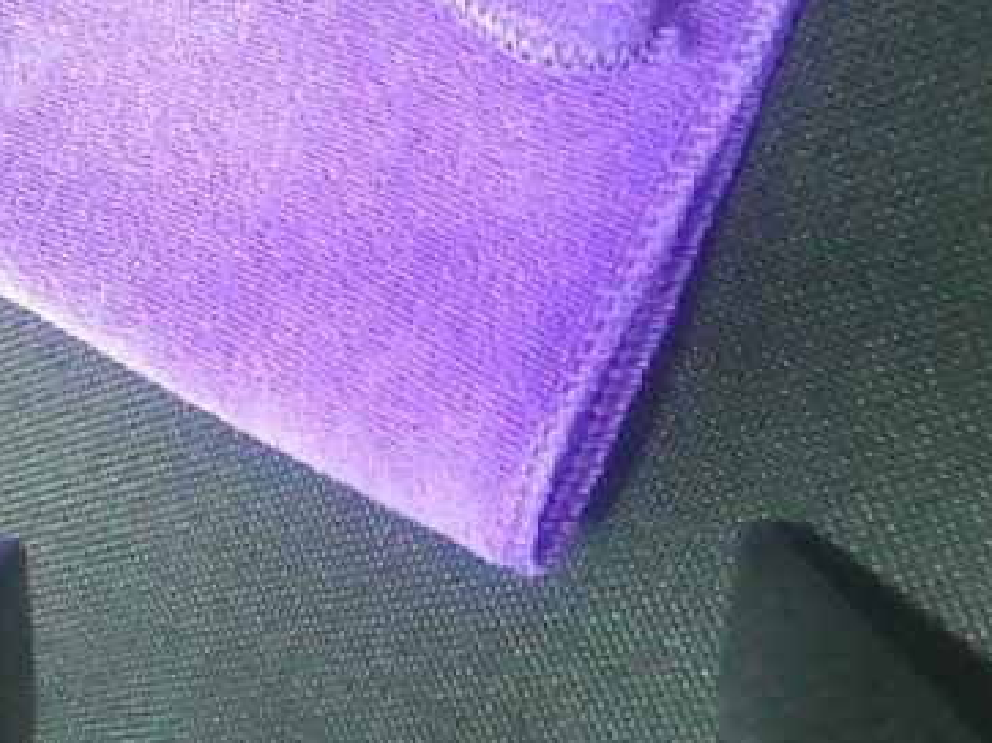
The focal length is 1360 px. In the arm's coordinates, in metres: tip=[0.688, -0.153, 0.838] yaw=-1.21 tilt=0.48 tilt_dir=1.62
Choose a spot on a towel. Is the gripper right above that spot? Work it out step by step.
Towel: pixel (181, 80)
Going straight down, the gripper lands at: (623, 376)
Error right in the image ≈ -0.073 m
Error up in the image ≈ 0.039 m
Image right, in the arm's axes = (cos(yaw), sin(yaw)) = (cos(-1.21), sin(-1.21)) = (0.353, -0.936)
Image up, in the arm's axes = (-sin(yaw), cos(yaw)) = (0.936, 0.353)
Move = error right × image right + error up × image up = -0.073 × (0.353, -0.936) + 0.039 × (0.936, 0.353) = (0.011, 0.082) m
Goal = tip + move = (0.688, -0.153) + (0.011, 0.082) = (0.699, -0.071) m
Distance to move = √(0.011² + 0.082²) = 0.083 m
Lined up (within 0.02 m)? 0.083 ≥ 0.02, so no
